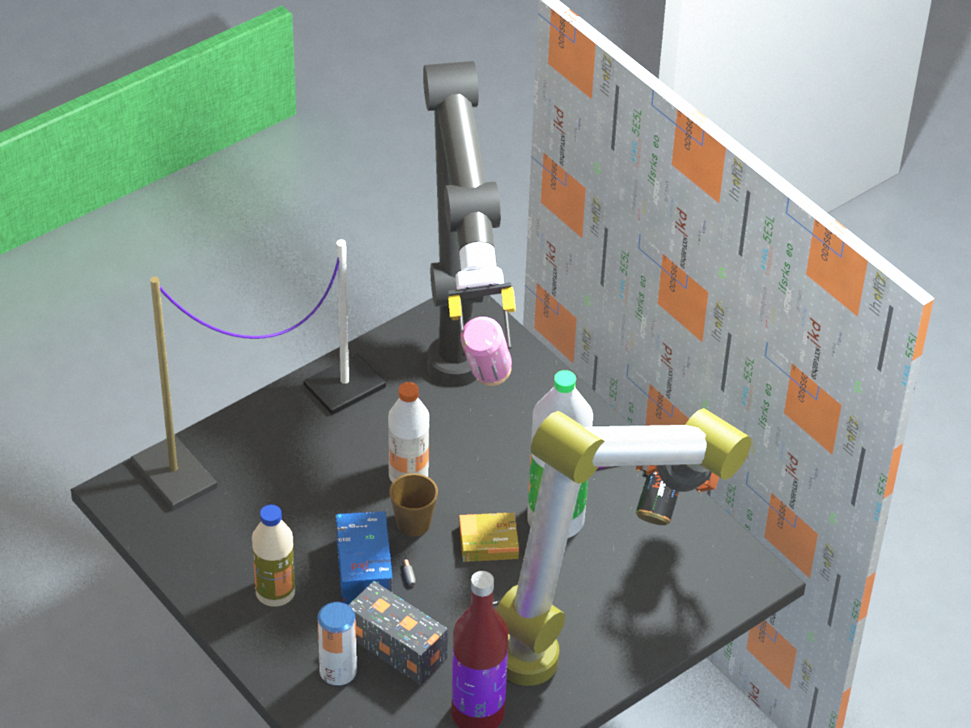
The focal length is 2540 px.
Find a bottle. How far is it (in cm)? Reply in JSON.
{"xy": [479, 660], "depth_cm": 348.3}
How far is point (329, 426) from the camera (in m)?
4.009
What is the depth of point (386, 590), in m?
3.693
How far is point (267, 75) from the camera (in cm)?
530.5
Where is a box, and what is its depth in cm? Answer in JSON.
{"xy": [362, 552], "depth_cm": 375.4}
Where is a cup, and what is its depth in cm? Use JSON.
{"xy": [413, 503], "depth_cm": 387.8}
